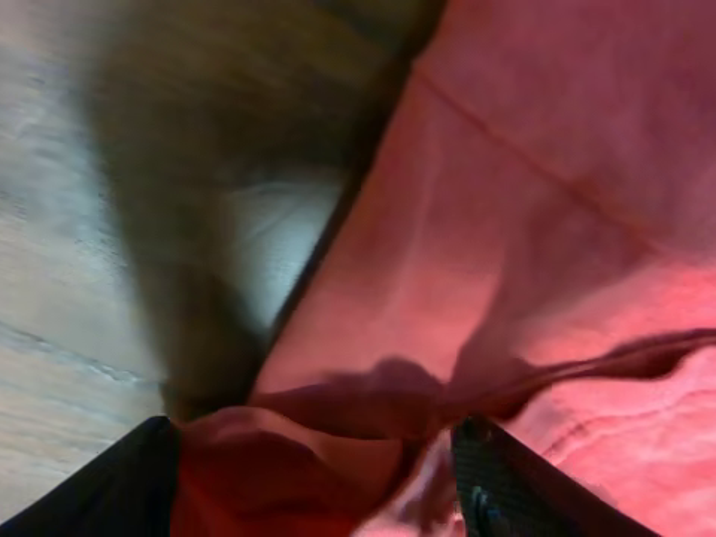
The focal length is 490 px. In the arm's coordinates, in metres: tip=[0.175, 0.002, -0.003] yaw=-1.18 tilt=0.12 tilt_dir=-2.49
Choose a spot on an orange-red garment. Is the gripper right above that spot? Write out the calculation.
Orange-red garment: at (567, 231)
Going straight down, the gripper lands at: (310, 403)
Gap right in the image ~ 0.043 m
Gap up in the image ~ 0.042 m
Image right, in the arm's axes = (cos(yaw), sin(yaw)) = (cos(-1.18), sin(-1.18)) = (0.381, -0.925)
Image up, in the arm's axes = (-sin(yaw), cos(yaw)) = (0.925, 0.381)
Move = gap right * image right + gap up * image up = 0.043 * (0.381, -0.925) + 0.042 * (0.925, 0.381) = (0.055, -0.024) m
New position = tip + move = (0.175, 0.002) + (0.055, -0.024) = (0.230, -0.022) m
Length of the move = sqrt(0.055**2 + (-0.024)**2) = 0.060 m
Lined up (within 0.02 m)? 0.060 >= 0.02, so no
